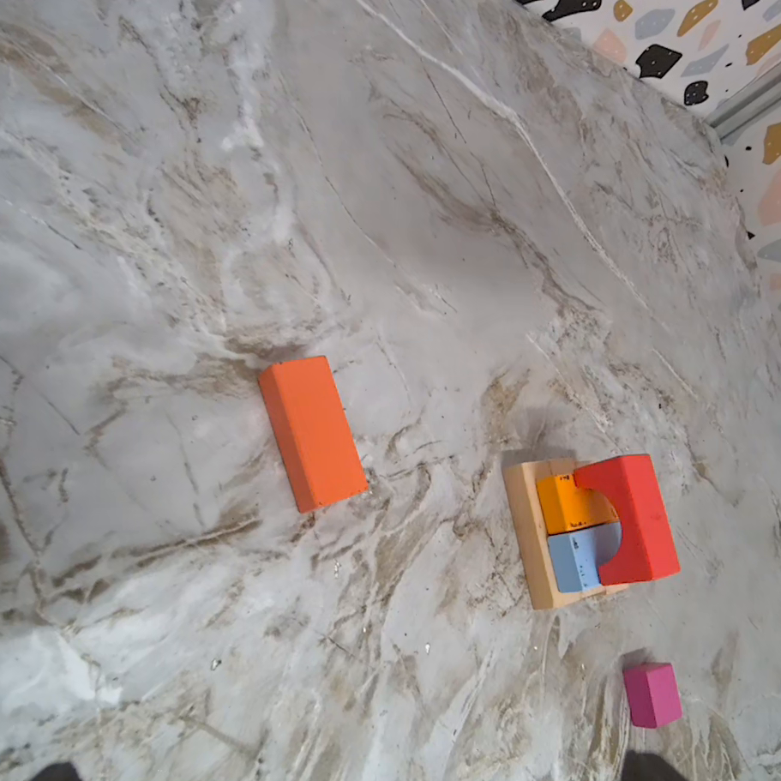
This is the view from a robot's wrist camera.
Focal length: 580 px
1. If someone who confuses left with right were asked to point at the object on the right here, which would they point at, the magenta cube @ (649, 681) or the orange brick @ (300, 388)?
the orange brick
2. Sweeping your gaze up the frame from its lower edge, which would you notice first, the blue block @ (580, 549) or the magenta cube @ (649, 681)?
the magenta cube
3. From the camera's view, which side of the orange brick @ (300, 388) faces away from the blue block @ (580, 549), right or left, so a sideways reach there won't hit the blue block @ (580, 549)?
left
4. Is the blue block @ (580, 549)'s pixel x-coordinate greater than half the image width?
yes
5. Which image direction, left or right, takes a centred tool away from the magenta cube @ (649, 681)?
left
